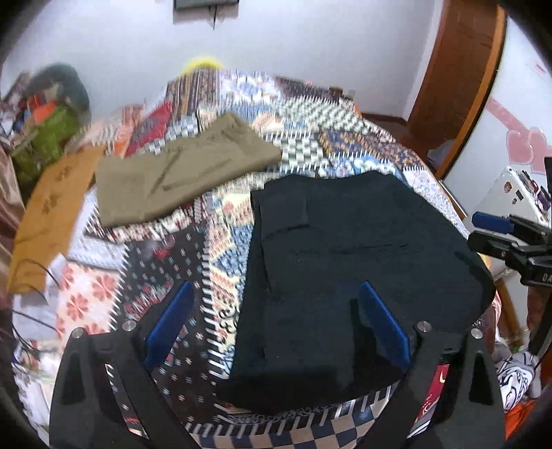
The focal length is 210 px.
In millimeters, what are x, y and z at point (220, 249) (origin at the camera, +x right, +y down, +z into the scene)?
(-61, 29, 223)

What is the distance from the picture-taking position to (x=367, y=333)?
0.379ft

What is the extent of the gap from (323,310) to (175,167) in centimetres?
31.7

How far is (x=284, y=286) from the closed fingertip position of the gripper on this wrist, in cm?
1.7

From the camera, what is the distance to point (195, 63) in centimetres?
102.5

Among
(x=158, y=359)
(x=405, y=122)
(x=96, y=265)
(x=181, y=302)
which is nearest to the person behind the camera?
(x=158, y=359)

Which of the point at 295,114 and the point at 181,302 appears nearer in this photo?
the point at 181,302

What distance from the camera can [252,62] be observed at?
1.160m

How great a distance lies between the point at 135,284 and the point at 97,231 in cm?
11.8

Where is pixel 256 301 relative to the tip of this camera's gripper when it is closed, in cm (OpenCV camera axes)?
(-1.6, 2.9, 3.3)

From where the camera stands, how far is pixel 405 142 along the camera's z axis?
1.648m

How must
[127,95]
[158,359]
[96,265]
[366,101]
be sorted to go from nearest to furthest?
[158,359], [96,265], [127,95], [366,101]

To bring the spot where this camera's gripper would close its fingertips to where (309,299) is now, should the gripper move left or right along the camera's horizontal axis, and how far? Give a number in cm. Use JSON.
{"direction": "right", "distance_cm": 2.2}

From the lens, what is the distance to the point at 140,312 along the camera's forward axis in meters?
0.194

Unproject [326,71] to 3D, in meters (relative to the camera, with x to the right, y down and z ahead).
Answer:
(0.395, -1.207, 1.347)

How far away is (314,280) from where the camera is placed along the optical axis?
14.3cm

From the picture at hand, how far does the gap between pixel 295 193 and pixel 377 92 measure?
2.099 m

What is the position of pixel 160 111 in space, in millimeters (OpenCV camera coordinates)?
(-342, -328, 494)

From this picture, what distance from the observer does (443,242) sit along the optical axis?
0.160 m

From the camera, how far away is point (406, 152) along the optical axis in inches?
17.07

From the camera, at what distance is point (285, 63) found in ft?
4.018

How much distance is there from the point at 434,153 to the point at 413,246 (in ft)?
6.002

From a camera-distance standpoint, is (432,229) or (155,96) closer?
(432,229)

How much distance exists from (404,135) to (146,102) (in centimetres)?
218.8

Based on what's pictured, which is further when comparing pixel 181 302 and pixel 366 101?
pixel 366 101

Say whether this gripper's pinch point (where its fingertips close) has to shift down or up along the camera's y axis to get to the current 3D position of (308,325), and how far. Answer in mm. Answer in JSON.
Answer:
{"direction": "down", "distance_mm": 32}

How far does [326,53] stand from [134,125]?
1426mm
